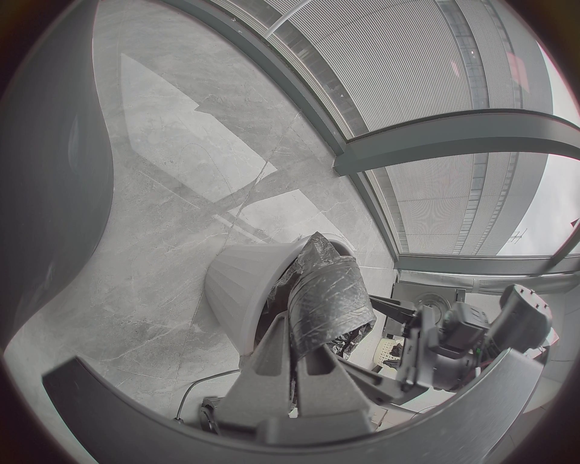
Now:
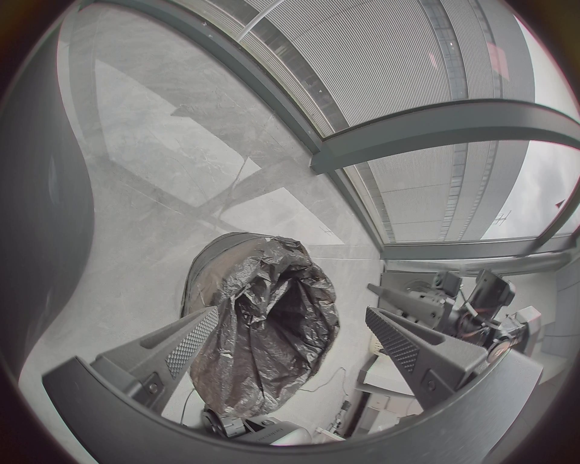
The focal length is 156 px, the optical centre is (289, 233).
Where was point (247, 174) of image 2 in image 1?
[272, 169]
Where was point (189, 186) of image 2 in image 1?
[213, 175]
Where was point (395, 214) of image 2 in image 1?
[414, 223]
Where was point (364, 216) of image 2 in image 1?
[382, 222]
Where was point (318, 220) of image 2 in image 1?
[338, 222]
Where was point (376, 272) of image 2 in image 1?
[389, 282]
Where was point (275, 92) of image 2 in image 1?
[303, 90]
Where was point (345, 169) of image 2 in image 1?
[367, 172]
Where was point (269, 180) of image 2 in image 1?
[292, 177]
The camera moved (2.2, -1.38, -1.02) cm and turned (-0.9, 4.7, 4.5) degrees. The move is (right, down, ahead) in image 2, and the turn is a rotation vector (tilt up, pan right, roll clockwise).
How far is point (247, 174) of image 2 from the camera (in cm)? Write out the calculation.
Match in image 1: (272, 169)
Lens distortion: small
Corrected for the turn = (272, 169) rotated by (0.9, -4.7, -4.5) degrees = (254, 167)
Shift in x = 254 - 247 = 7 px, too small to triangulate
Estimated depth ≈ 41.9 cm
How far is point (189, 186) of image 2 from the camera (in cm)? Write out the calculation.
Match in image 1: (213, 175)
Lens distortion: too large to triangulate
Estimated depth ≈ 30.1 cm
